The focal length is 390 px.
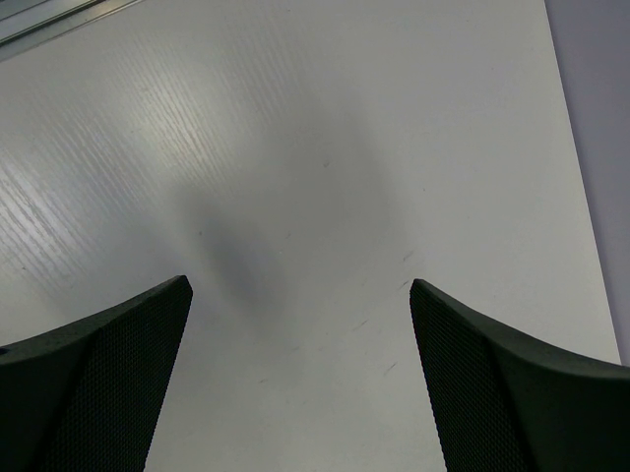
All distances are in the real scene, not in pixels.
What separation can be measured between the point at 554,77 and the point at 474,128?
0.116 meters

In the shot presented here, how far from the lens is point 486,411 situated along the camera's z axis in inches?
3.26

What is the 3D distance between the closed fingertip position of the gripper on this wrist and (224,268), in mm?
163

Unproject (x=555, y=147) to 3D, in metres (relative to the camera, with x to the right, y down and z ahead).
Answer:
(0.263, -0.099, 0.414)

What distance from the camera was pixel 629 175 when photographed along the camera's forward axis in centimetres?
40.9

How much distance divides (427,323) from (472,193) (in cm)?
29.1

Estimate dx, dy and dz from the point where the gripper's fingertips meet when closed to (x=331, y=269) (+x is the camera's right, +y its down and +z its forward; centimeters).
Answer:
(2.1, 1.0, 18.7)

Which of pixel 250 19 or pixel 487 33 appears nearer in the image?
pixel 250 19

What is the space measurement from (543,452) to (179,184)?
0.859 feet

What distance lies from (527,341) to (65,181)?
0.894ft

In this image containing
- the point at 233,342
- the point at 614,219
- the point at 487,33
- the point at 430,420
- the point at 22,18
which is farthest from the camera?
the point at 614,219

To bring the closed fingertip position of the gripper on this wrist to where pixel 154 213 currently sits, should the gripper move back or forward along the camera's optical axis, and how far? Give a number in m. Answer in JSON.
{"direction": "forward", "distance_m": 0.124}

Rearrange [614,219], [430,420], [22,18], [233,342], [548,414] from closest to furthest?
[548,414]
[22,18]
[233,342]
[430,420]
[614,219]

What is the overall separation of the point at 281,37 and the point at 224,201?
128 mm

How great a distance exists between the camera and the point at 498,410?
7.8 centimetres

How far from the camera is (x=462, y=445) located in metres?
0.097

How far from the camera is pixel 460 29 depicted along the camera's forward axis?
34.2 centimetres

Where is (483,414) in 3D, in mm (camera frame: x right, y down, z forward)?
(38, 39, 85)

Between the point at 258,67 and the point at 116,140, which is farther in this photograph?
the point at 258,67

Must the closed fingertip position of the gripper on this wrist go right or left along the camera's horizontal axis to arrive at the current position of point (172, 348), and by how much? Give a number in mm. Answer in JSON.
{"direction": "left", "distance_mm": 43}

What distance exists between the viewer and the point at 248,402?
0.329m

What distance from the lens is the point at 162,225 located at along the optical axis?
0.277 m

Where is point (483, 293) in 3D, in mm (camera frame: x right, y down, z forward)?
(183, 59, 412)

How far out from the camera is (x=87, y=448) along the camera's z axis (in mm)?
84

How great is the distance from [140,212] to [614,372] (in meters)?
0.271

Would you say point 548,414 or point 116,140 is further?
point 116,140

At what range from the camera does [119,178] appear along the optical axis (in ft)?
0.856
